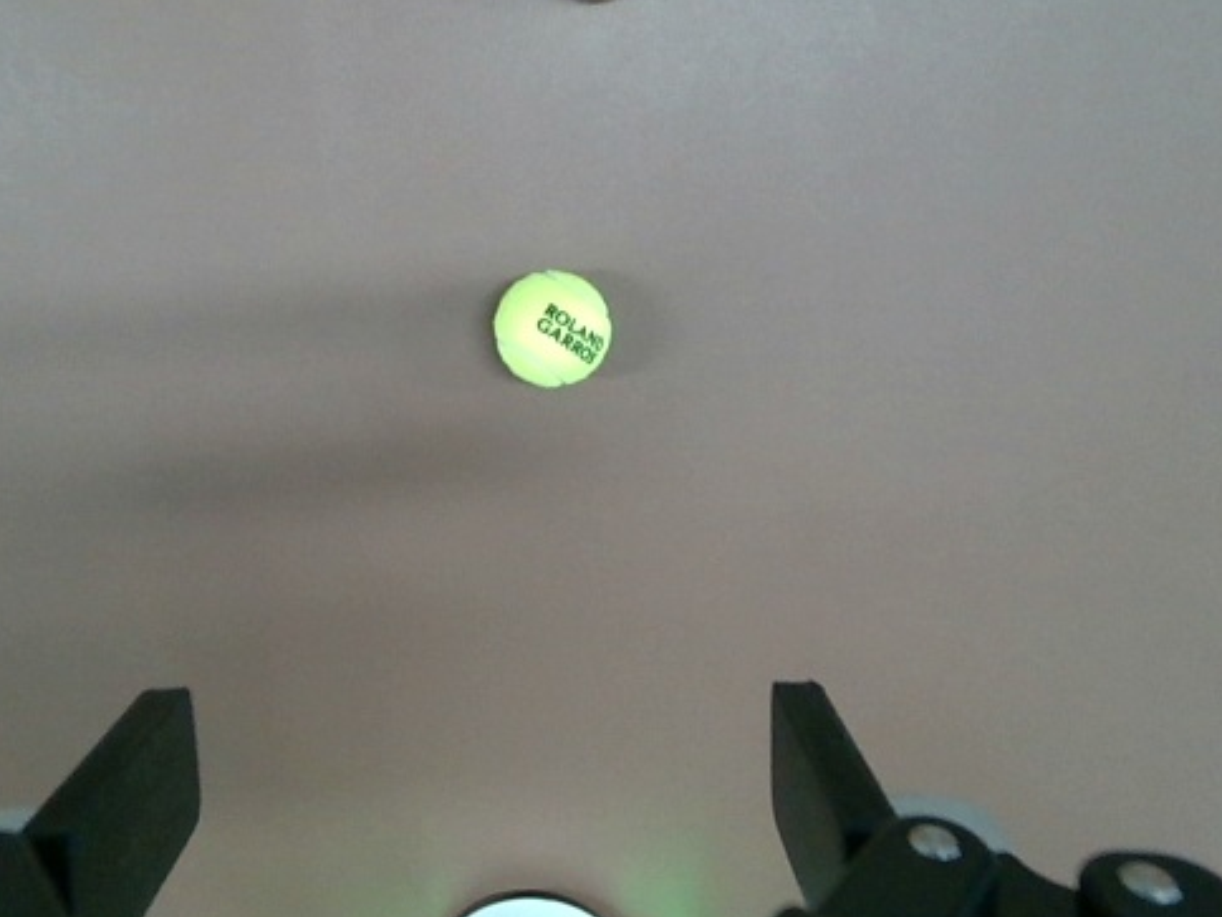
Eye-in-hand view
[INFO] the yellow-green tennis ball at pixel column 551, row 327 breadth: 66 mm.
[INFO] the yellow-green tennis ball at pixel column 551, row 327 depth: 557 mm.
